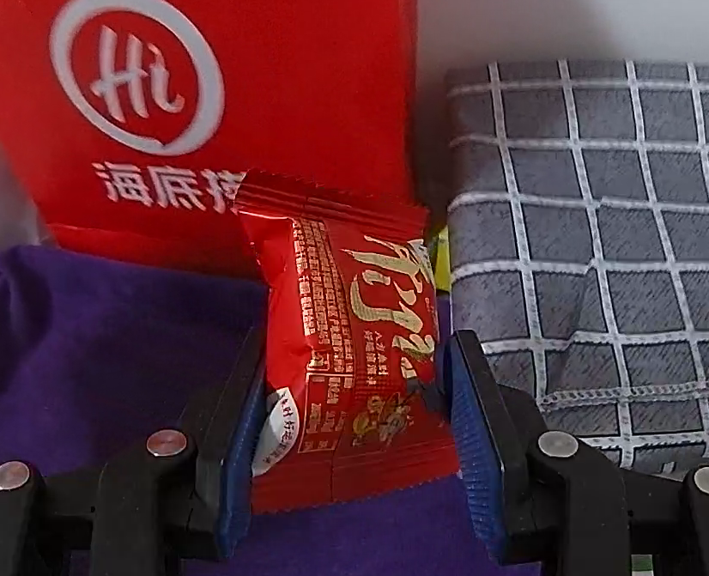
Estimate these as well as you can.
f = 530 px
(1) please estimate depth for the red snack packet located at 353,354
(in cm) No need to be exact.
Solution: approx. 10 centimetres
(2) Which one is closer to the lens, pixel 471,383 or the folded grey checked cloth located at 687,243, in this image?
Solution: pixel 471,383
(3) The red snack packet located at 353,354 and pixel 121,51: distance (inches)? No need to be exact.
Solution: approx. 7 inches
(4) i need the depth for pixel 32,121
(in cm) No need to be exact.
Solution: approx. 22 centimetres
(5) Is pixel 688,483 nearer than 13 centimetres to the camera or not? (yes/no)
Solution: yes
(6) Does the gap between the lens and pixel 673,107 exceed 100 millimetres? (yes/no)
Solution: yes
